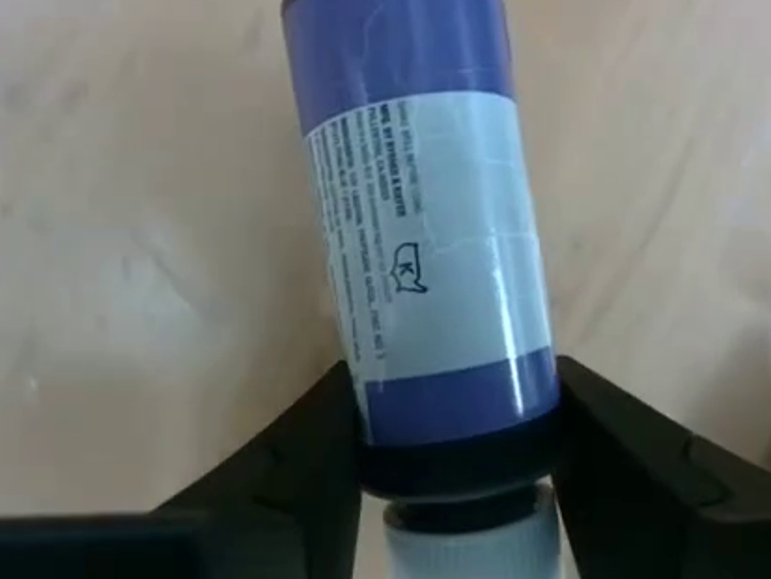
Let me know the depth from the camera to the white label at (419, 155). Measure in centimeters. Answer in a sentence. The camera is separated from the white label at (419, 155) by 8.0 cm.
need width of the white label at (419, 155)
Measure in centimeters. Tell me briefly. The white label at (419, 155) measures 3.1 cm across.
